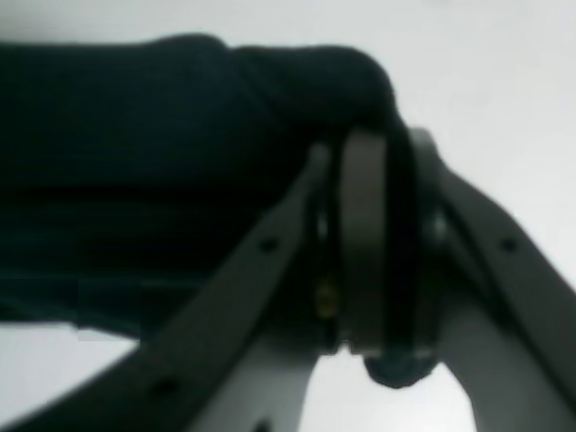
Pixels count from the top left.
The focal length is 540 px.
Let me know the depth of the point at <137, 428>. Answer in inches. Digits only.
2.2

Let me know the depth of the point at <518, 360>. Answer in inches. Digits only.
2.5

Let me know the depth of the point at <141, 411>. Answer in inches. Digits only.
2.3

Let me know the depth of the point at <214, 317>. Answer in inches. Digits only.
2.9

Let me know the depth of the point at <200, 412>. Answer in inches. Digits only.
2.3

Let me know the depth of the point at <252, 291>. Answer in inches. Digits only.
3.0

